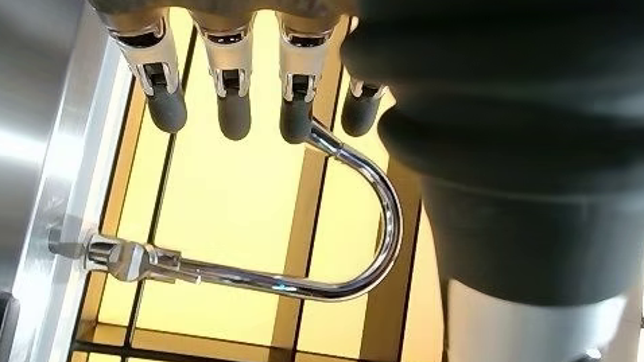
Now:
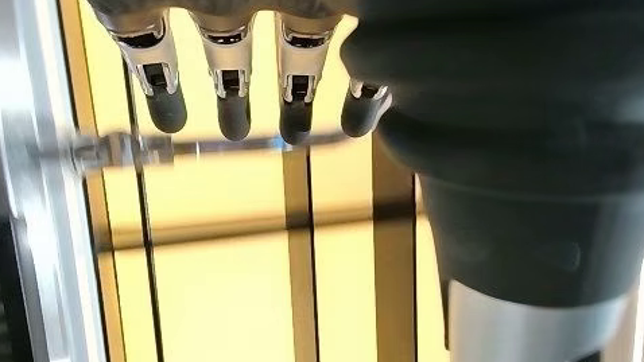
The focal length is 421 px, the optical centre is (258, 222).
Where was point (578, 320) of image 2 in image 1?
on the gripper
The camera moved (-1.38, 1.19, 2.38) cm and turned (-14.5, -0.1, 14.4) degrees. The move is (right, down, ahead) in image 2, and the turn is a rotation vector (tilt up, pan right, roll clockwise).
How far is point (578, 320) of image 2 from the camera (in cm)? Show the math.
In image 1: it moves with the camera, so can't triangulate
Depth by eye ≈ 6.2 cm
